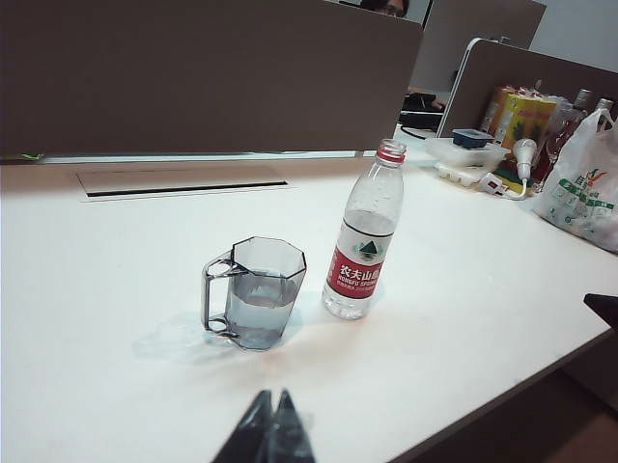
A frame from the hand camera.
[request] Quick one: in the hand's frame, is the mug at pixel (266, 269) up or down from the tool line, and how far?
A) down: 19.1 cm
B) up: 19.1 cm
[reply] A)
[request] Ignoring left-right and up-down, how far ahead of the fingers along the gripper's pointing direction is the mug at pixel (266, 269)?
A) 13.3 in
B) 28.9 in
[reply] A)
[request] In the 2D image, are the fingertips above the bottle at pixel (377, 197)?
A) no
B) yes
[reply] A)
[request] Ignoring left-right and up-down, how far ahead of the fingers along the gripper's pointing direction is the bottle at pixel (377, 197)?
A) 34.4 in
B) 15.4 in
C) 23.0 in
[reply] B)
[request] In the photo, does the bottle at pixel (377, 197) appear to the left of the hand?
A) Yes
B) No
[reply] B)
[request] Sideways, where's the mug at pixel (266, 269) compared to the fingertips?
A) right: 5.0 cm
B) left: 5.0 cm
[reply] B)
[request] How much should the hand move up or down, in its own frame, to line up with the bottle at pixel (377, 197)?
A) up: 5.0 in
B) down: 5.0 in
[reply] B)
